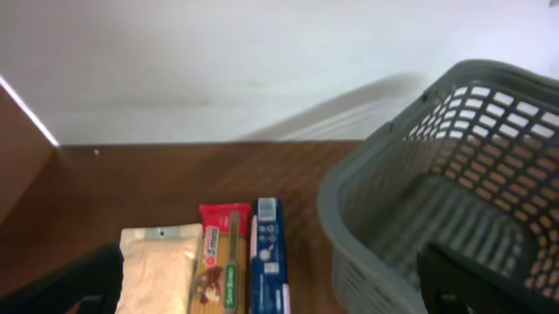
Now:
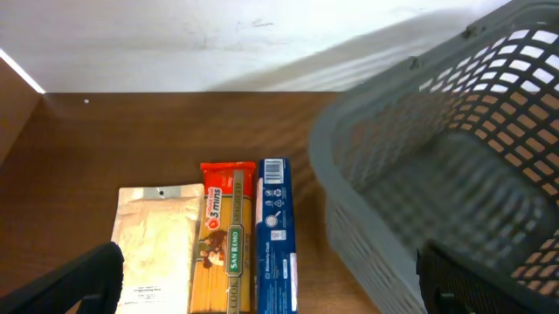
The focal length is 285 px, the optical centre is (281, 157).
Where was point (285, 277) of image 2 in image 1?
[278, 308]
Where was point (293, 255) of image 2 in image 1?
[285, 285]
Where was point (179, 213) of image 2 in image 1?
[178, 252]
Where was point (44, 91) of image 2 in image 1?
[58, 143]
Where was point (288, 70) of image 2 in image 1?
[280, 122]
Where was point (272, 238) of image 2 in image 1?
[266, 270]
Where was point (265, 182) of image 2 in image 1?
[259, 219]
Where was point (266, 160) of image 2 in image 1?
[260, 199]
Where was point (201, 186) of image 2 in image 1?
[199, 226]
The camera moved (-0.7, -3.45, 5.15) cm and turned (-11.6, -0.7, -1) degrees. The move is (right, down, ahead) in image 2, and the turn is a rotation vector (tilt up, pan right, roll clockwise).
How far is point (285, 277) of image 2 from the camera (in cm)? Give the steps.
Same point in image 1: (278, 308)
Lens distortion: small
Without the rotation = (278, 308) rotated by (11.6, 0.7, 1) degrees = (280, 240)
Parallax in y = 240 - 277 = -37 px
Pixels from centre = 240 - 157 = 83 px
Depth = (focal length * move down - pixels from centre * move ahead) / parallax = (285 * (-3.45) - 83 * 5.15) / (-37) = (-983.25 - 427.45) / (-37) = -1410.7 / (-37) = 38.1 cm
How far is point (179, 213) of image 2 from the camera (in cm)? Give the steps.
Same point in image 1: (178, 252)
Lens distortion: small
Without the rotation = (178, 252) rotated by (11.6, 0.7, 1) degrees = (185, 189)
Parallax in y = 189 - 213 = -24 px
Pixels from centre = 189 - 157 = 32 px
Depth = (focal length * move down - pixels from centre * move ahead) / parallax = (285 * (-3.45) - 32 * 5.15) / (-24) = (-983.25 - 164.8) / (-24) = -1148.05 / (-24) = 47.8 cm
